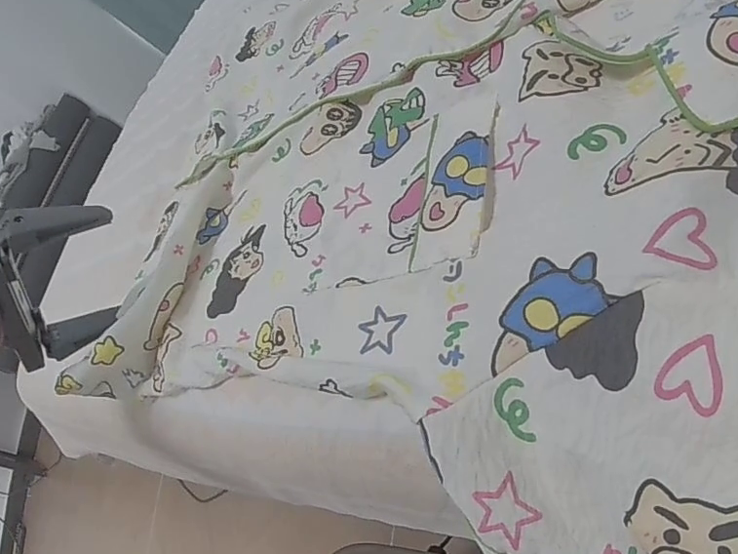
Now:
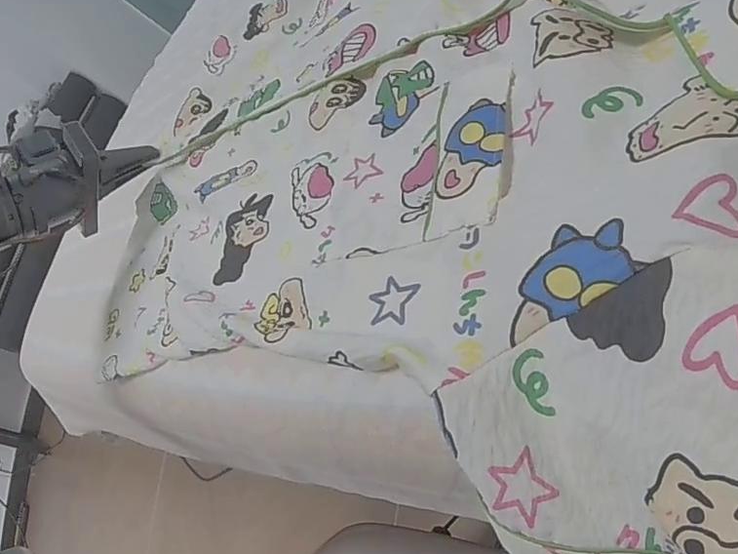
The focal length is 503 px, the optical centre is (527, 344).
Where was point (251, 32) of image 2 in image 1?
[244, 55]
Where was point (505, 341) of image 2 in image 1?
[486, 371]
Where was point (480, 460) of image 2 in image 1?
[464, 486]
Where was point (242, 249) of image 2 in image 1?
[237, 281]
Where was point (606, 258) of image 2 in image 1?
[581, 291]
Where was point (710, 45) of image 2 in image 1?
[688, 77]
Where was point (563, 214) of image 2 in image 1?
[541, 247]
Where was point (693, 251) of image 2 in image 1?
[664, 284]
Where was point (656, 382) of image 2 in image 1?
[630, 411]
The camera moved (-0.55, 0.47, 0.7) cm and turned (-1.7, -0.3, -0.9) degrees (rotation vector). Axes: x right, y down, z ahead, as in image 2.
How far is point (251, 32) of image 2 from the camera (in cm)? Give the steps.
Match in image 1: (244, 55)
Lens distortion: too large to triangulate
Depth by eye ≈ 41.5 cm
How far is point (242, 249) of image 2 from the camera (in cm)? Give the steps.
Match in image 1: (237, 281)
Lens distortion: too large to triangulate
Depth by eye ≈ 28.9 cm
